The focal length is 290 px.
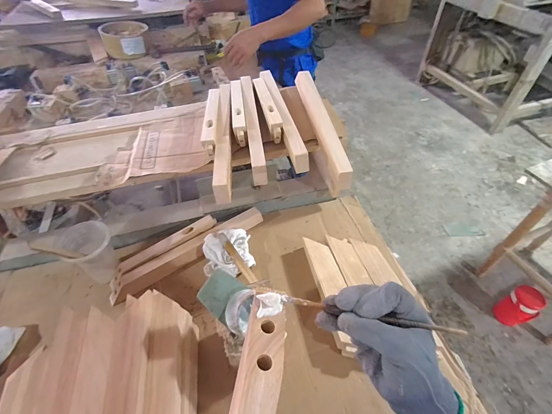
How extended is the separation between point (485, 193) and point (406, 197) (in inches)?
21.01

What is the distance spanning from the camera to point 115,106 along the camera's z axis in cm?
130.4

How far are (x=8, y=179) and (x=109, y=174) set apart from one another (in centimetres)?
25.0

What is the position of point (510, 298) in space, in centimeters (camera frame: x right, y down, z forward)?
(103.3, 40.5, 128.9)

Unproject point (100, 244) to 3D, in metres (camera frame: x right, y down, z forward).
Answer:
(-0.425, 0.092, 0.711)

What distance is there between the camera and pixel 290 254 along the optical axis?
819 millimetres

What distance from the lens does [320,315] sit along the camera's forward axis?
0.264 metres

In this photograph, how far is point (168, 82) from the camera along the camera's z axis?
1314mm

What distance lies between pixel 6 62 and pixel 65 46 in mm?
329

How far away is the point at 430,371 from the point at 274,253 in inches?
23.50

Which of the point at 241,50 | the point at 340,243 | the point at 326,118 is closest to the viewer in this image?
the point at 326,118

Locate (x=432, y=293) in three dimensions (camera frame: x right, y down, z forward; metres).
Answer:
(0.796, 0.441, 1.492)

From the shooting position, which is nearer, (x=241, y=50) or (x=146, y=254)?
(x=146, y=254)

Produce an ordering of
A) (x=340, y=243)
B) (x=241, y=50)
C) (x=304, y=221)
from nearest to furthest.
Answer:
(x=340, y=243)
(x=304, y=221)
(x=241, y=50)

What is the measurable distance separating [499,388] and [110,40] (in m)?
2.440

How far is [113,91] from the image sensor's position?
1.422 metres

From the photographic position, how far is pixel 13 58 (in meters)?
1.687

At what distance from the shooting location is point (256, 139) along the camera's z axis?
0.653 m

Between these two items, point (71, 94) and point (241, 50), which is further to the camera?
point (71, 94)

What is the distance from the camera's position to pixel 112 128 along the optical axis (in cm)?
86.6

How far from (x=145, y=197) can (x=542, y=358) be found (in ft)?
8.080

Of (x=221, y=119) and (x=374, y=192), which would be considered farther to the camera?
(x=374, y=192)

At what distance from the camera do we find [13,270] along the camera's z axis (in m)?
0.838
